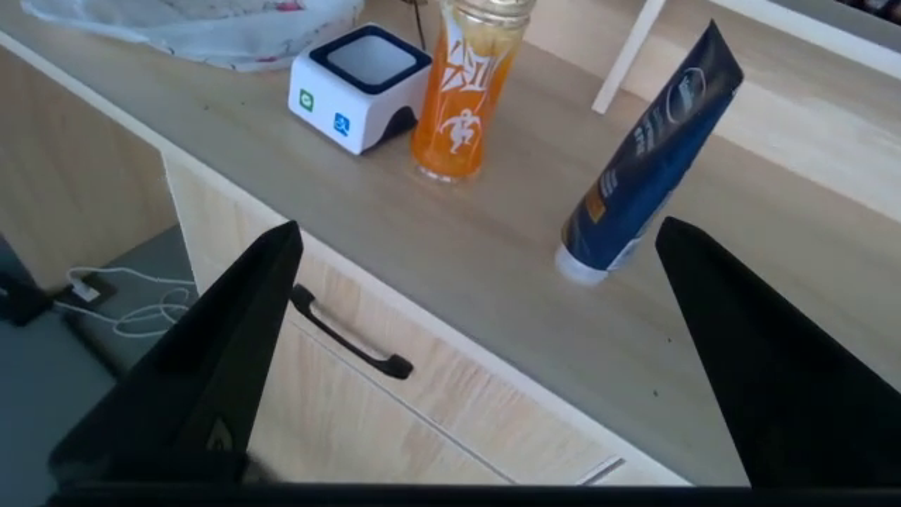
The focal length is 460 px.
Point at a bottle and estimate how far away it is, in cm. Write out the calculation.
Location: (472, 85)
Edge pixels: (430, 73), (500, 93)
Size in pixels = √((500 - 430)² + (93 - 73)²) = 73 px
Real size ≈ 5.8 cm
Distance from the camera = focal length · real size / size in pixels = 460 · 5.8 / 73 = 36.5 cm
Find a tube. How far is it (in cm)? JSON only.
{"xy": [651, 162], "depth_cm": 29.1}
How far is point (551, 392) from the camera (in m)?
0.320
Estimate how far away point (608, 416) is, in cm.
31.8
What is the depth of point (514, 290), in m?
0.371
